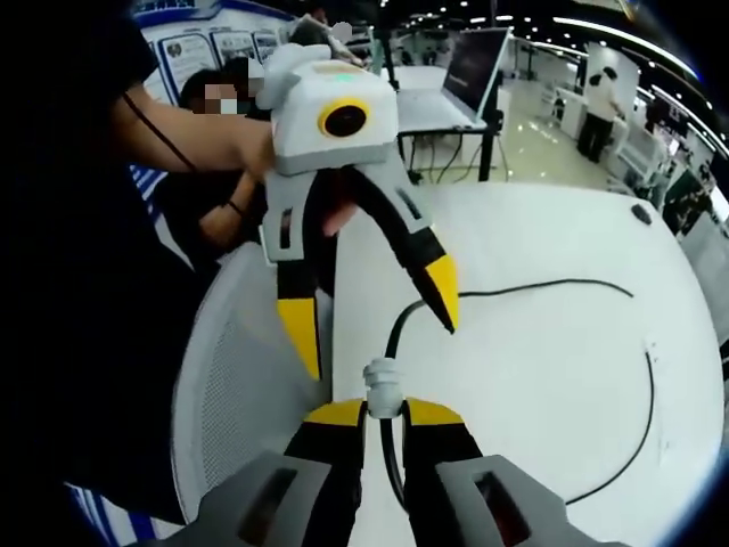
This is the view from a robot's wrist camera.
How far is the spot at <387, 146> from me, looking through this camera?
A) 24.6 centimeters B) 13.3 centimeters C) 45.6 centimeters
B)
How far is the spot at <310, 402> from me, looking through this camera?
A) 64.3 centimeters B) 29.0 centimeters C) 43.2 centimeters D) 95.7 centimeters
B)
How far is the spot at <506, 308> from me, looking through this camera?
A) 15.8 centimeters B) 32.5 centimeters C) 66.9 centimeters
B)
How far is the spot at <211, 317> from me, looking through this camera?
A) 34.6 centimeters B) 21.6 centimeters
B)
